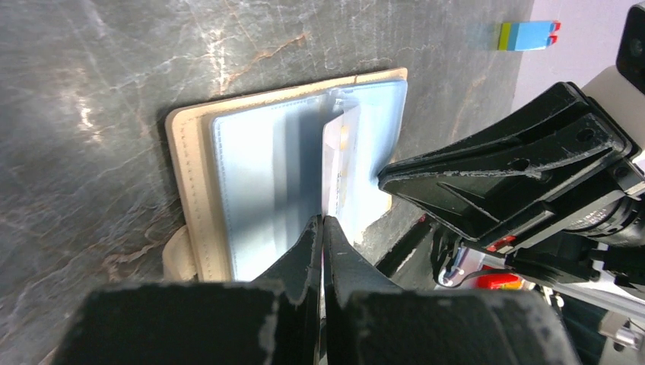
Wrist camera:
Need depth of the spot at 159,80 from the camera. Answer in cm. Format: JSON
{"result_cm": 9.9}
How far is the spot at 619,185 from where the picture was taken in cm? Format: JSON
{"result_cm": 16.9}
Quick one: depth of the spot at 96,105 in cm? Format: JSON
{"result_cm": 8.8}
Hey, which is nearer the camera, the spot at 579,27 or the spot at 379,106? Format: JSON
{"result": "spot at 379,106"}
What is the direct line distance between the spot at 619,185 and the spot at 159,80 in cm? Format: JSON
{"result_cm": 21.6}
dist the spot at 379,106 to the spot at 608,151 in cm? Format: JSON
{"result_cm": 11.9}
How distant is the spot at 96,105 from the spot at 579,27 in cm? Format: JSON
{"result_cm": 68.5}
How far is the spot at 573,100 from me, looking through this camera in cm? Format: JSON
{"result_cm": 18.1}
